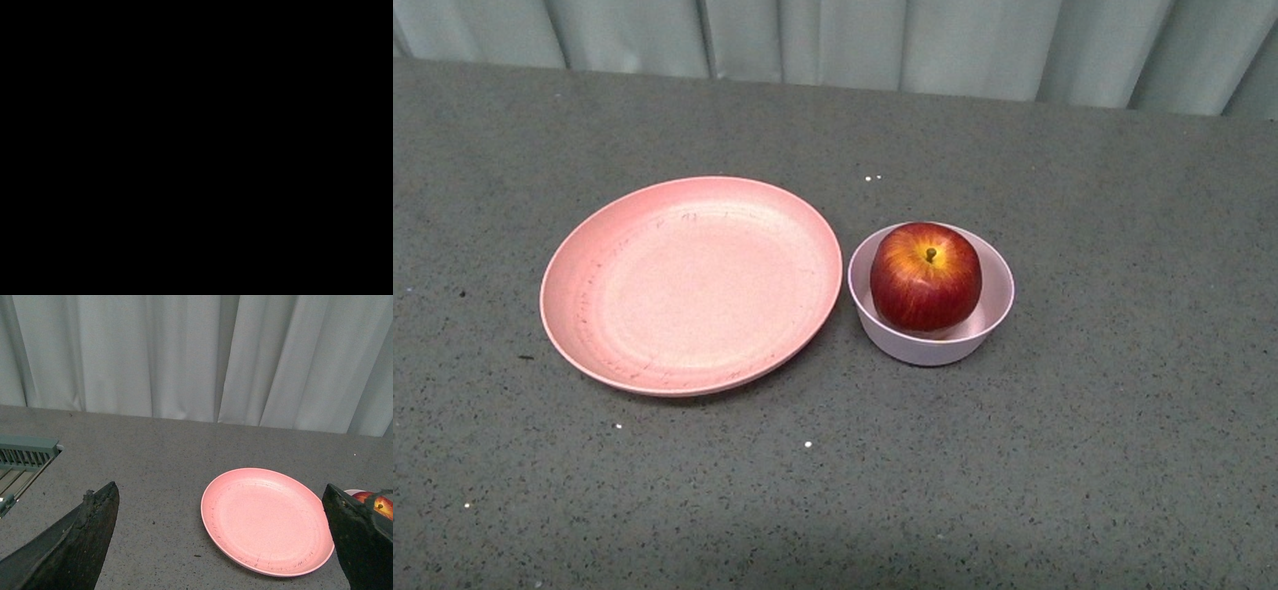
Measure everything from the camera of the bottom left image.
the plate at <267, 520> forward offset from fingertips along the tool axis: 228 millimetres
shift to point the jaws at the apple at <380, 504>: 283 millimetres right; 207 millimetres down
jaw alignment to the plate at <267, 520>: 116 millimetres right; 261 millimetres down
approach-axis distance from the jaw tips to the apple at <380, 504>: 208 millimetres
